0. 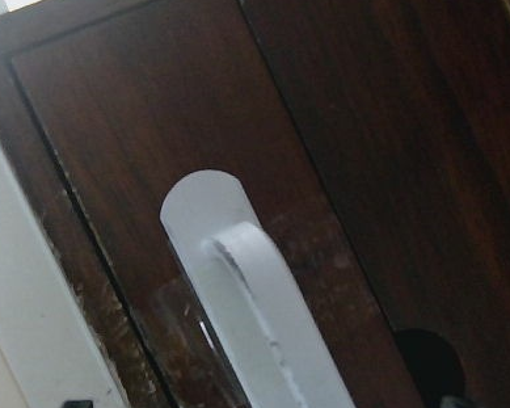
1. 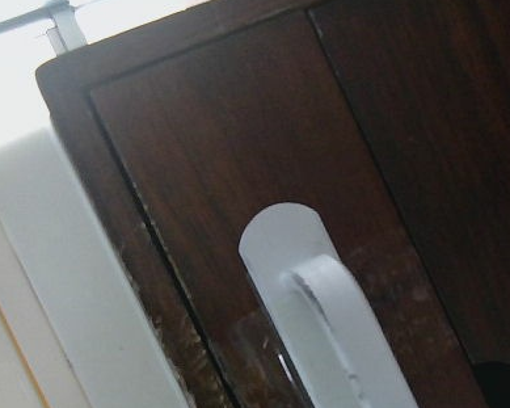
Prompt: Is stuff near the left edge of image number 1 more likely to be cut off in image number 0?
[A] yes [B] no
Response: [A]

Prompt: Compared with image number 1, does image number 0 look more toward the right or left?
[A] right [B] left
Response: [A]

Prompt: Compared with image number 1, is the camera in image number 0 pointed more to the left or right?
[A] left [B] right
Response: [B]

